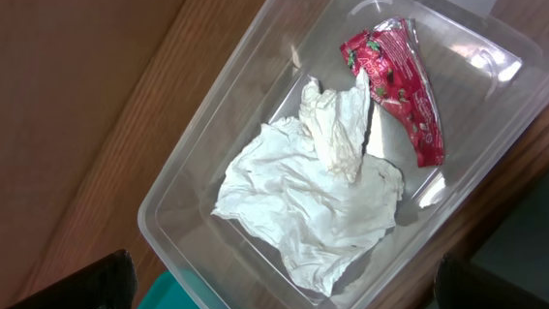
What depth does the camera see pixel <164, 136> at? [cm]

About 41.2 centimetres.

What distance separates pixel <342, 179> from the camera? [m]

The depth is 0.276 metres.

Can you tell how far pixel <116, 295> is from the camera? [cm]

8.7 centimetres, roughly.

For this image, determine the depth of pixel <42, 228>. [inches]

Pixel <42, 228> sits about 18.8 inches away.

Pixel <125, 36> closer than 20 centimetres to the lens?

No.

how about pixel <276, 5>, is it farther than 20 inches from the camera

No.

